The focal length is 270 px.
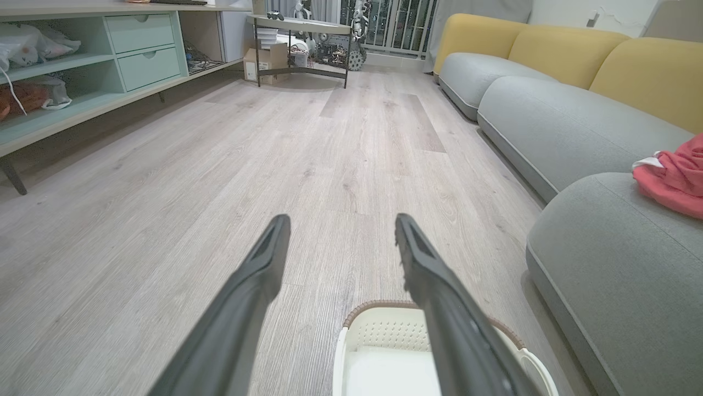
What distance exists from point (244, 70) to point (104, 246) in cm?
209.7

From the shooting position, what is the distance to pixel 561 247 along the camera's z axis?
22.21 inches

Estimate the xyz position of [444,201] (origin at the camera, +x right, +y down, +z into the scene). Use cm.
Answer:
(36.5, 5.0, 102.1)

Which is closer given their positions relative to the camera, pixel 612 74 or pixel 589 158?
pixel 589 158

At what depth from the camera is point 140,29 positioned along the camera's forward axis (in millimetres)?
1134

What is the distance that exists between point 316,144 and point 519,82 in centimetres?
114.2

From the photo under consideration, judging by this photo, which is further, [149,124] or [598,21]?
[598,21]

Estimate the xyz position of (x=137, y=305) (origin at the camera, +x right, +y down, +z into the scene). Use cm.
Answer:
(-46.4, 25.8, 56.8)

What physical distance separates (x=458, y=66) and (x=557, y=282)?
2081 millimetres

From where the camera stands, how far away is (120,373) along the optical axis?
458 millimetres

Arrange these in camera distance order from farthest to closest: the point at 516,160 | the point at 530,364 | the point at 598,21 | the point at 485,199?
1. the point at 598,21
2. the point at 516,160
3. the point at 485,199
4. the point at 530,364

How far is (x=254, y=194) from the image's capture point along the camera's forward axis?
36.71 inches

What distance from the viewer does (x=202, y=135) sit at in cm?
129.7

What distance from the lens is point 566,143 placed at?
930 mm

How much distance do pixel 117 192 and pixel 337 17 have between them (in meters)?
3.311

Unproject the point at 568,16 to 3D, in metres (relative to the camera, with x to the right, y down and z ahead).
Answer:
(1.917, -1.495, 2.222)

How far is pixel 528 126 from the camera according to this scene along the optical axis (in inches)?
45.98

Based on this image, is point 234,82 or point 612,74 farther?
point 234,82

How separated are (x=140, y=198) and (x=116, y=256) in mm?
259

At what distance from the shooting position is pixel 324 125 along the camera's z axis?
1.564 metres

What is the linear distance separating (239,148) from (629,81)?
1.986 m

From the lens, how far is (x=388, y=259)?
2.450 ft

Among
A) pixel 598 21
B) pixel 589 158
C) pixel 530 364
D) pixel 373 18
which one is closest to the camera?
pixel 530 364
